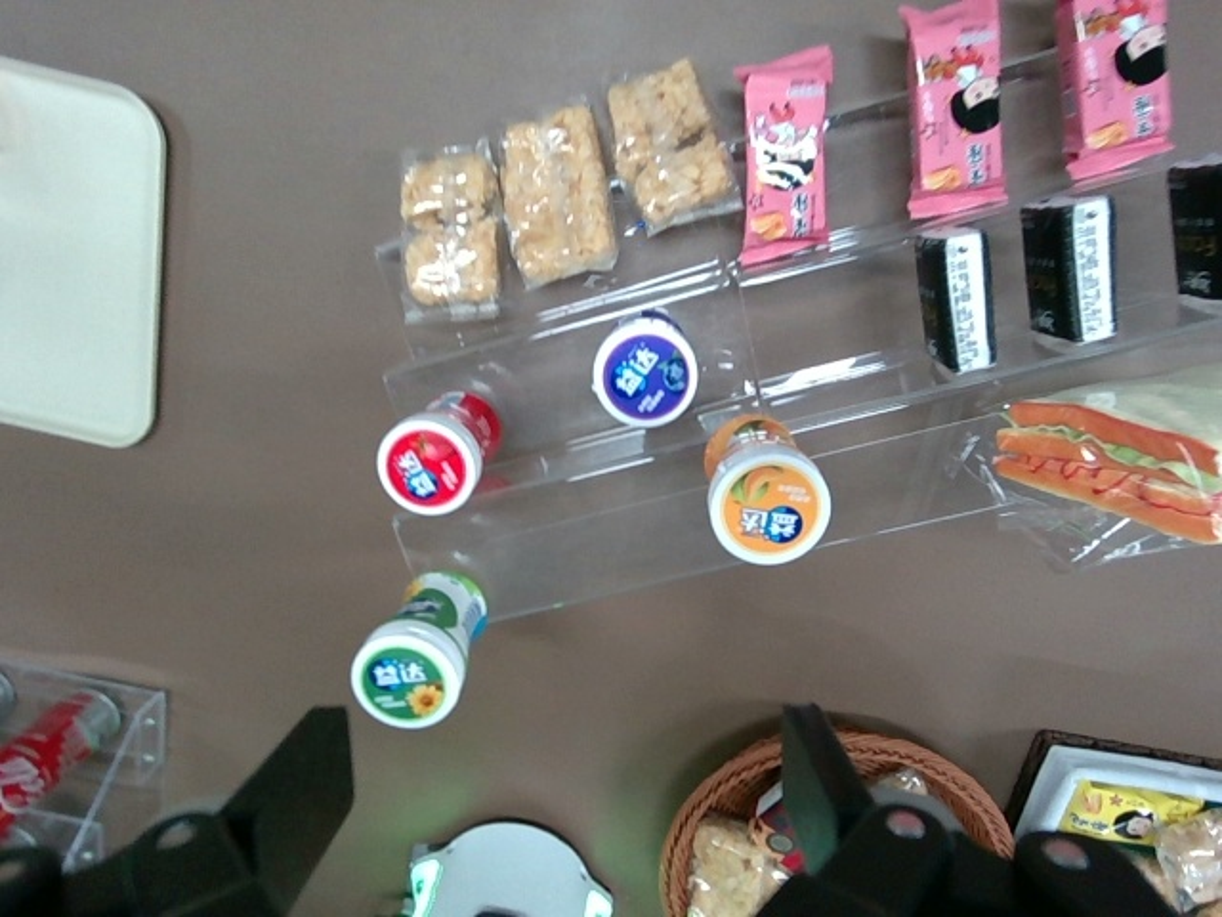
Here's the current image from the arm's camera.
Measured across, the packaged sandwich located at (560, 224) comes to 0.072 metres.
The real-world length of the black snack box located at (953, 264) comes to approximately 0.078 metres.
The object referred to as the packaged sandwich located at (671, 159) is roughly 0.100 metres long.
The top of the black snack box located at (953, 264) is 0.137 metres above the table.
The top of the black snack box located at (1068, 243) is 0.138 metres above the table.
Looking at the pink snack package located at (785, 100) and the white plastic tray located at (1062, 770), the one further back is the white plastic tray.
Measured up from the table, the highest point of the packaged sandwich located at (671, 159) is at 0.057 metres.
